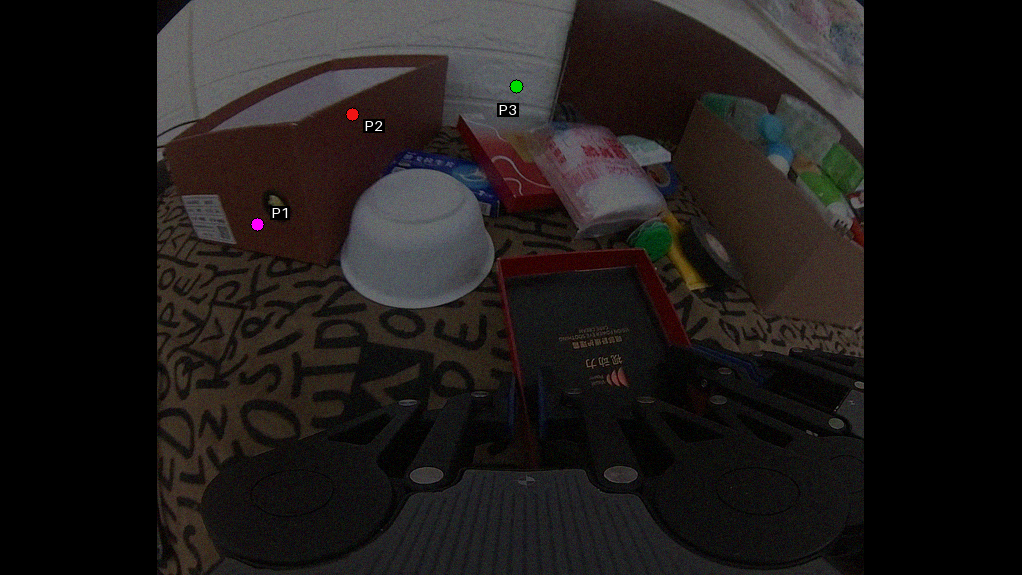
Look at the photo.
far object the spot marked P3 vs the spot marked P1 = spot marked P3
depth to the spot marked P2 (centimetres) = 17
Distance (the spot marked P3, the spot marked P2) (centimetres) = 29
